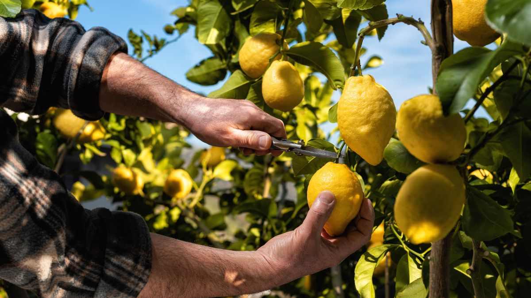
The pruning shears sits 105.5 centimetres from the camera.
